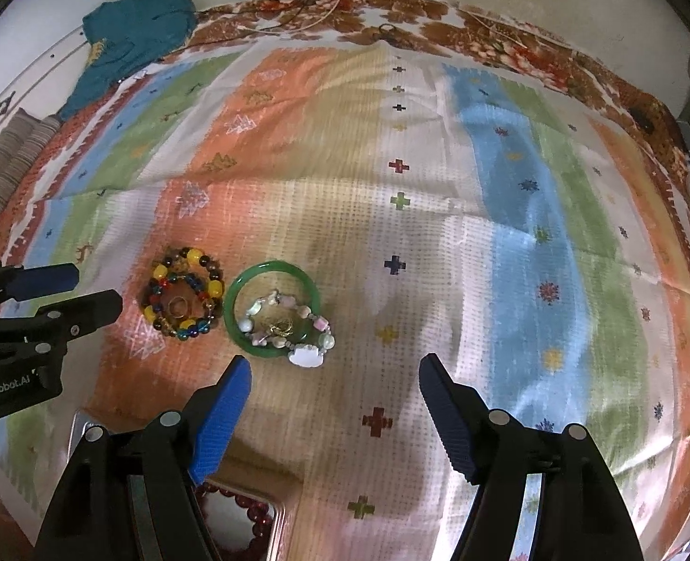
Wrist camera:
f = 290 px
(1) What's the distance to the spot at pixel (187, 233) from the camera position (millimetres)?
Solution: Close to 240mm.
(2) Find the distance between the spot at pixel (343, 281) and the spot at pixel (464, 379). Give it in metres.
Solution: 0.115m or so.
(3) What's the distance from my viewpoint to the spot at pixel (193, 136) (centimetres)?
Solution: 30.2cm from the camera.
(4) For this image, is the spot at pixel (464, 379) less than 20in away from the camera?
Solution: Yes
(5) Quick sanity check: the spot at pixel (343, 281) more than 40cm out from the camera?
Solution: No
